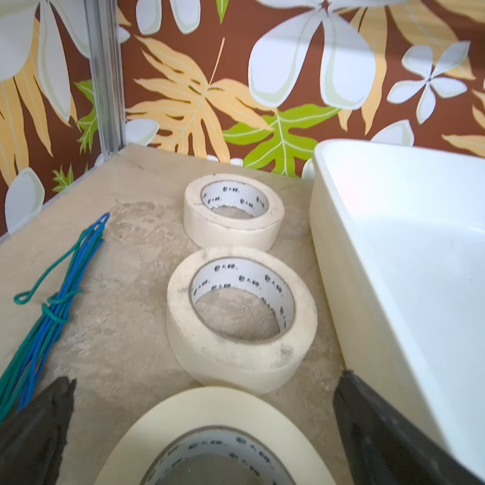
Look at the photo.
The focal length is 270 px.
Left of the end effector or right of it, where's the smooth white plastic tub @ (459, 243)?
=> right
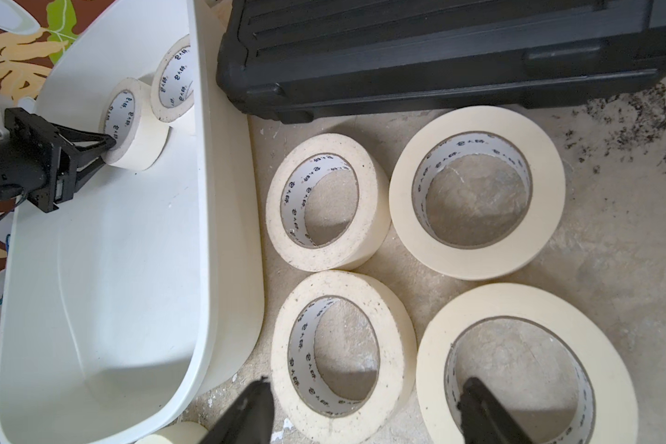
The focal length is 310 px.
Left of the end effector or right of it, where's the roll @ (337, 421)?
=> left
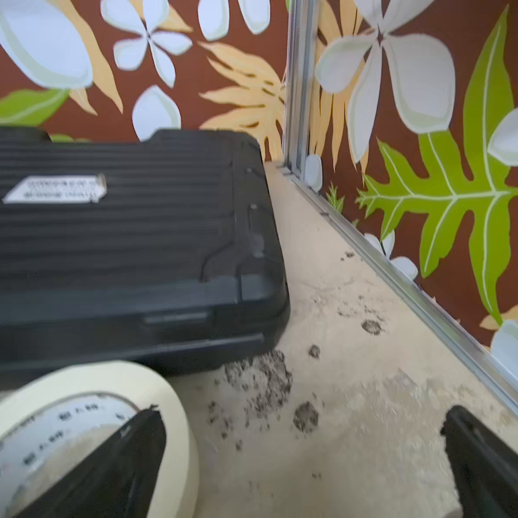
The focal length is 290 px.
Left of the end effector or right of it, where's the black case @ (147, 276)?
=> left
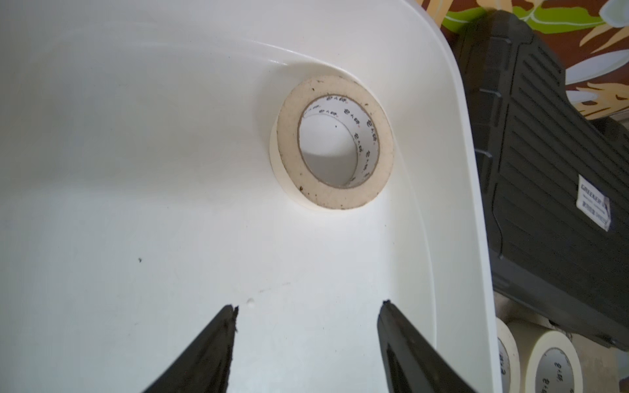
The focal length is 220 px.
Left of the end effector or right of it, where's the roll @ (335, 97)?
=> right
